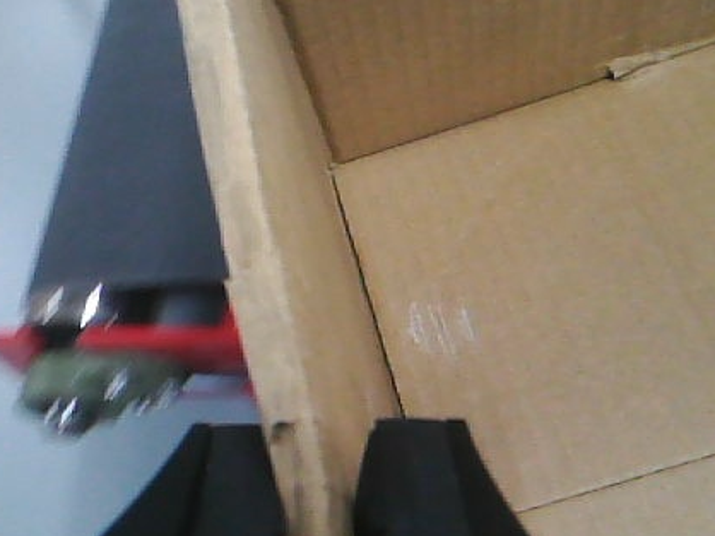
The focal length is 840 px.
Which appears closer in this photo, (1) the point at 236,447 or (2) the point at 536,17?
(1) the point at 236,447

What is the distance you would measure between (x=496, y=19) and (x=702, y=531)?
178 mm

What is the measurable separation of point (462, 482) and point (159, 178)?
20.19 inches

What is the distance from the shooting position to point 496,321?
30.6 centimetres

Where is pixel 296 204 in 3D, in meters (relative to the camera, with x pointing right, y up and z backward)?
(-0.012, 0.012, -0.161)

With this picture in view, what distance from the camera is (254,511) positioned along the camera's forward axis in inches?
3.64

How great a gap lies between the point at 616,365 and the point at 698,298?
40 millimetres

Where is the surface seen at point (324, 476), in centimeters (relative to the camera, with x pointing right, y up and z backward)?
(-0.4, -2.4, -9.9)

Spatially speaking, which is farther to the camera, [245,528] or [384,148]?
[384,148]

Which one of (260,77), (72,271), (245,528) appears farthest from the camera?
(72,271)

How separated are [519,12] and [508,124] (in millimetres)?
52

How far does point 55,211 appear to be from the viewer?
0.605 m

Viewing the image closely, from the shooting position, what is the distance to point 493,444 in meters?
0.287

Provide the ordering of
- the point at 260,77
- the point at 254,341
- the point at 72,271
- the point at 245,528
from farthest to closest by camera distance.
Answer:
the point at 72,271 > the point at 260,77 > the point at 254,341 > the point at 245,528

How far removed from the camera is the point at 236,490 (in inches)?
3.76

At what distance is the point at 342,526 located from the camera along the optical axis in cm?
9.8

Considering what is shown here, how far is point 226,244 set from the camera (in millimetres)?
120

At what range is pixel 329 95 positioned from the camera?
0.307 metres

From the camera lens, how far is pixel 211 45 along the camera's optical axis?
0.131 meters

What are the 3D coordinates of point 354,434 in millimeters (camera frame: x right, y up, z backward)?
(0, -24, -124)

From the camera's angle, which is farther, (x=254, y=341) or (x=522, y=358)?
(x=522, y=358)

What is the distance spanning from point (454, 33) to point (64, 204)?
397 millimetres

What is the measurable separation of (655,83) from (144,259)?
0.350m
